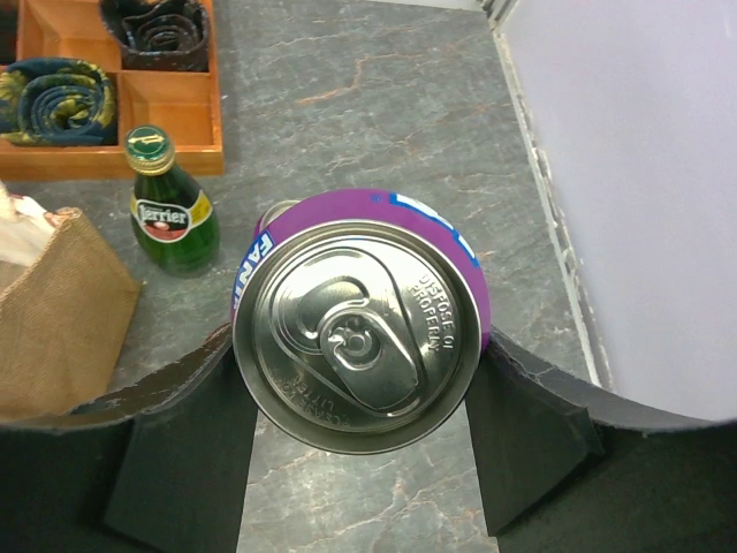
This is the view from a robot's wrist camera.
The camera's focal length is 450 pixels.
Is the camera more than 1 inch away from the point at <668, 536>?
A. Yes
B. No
A. Yes
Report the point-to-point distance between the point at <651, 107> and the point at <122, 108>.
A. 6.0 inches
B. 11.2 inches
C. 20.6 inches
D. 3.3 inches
C. 20.6 inches
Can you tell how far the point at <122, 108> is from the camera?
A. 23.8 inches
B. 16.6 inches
B. 16.6 inches
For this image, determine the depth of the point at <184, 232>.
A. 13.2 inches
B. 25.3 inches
A. 13.2 inches
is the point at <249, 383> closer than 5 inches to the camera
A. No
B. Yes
B. Yes
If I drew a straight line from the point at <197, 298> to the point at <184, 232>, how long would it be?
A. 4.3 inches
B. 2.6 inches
A. 4.3 inches
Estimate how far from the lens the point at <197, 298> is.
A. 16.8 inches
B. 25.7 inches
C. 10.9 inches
A. 16.8 inches
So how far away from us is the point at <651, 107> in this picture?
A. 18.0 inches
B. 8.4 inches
A. 18.0 inches
